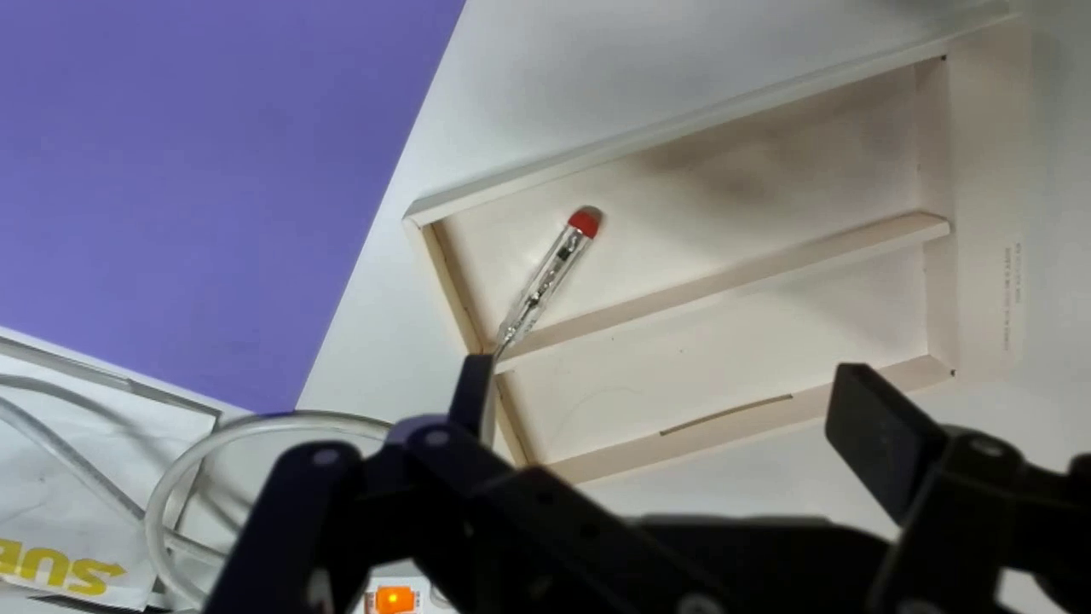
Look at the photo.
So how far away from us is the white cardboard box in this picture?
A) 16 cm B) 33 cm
B) 33 cm
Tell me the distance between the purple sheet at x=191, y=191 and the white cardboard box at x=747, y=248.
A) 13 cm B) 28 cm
B) 28 cm
